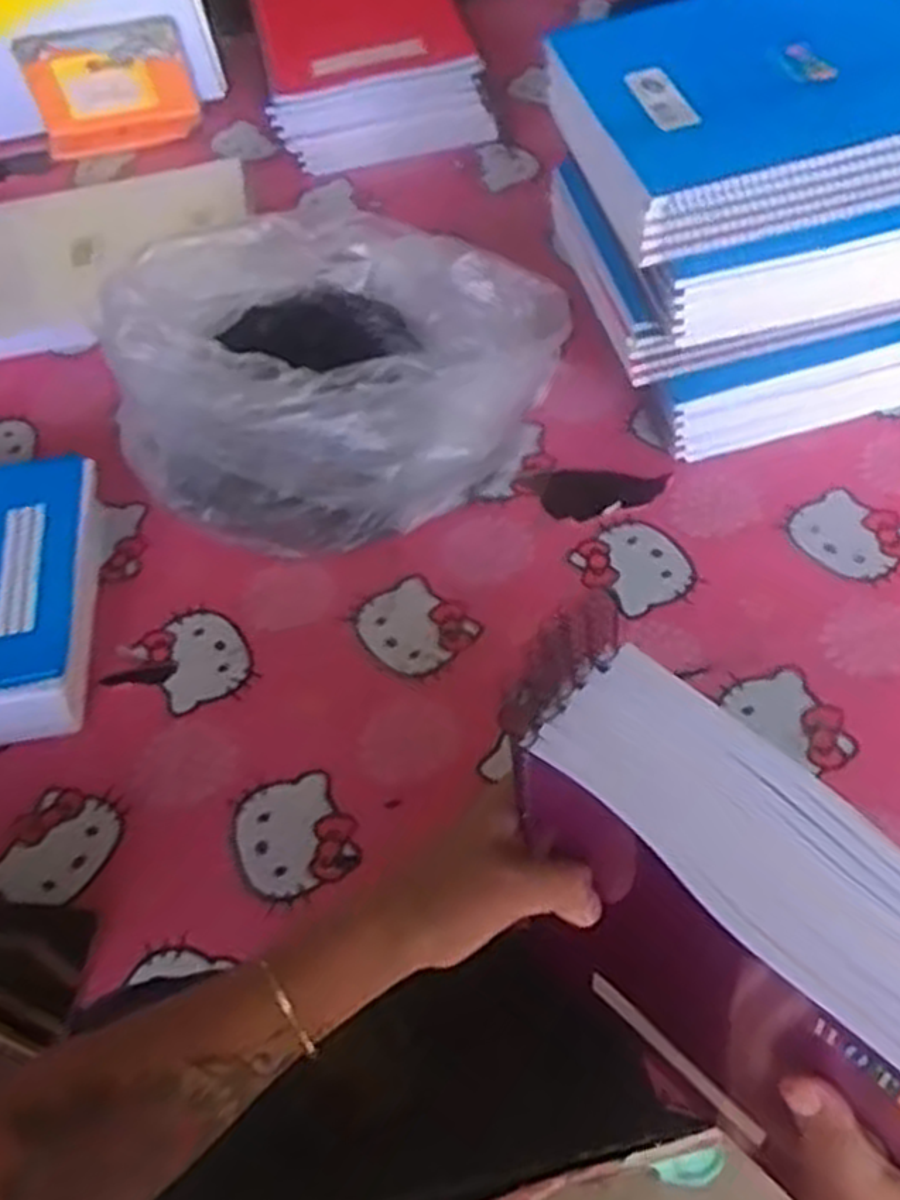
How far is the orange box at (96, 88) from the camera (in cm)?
111.8
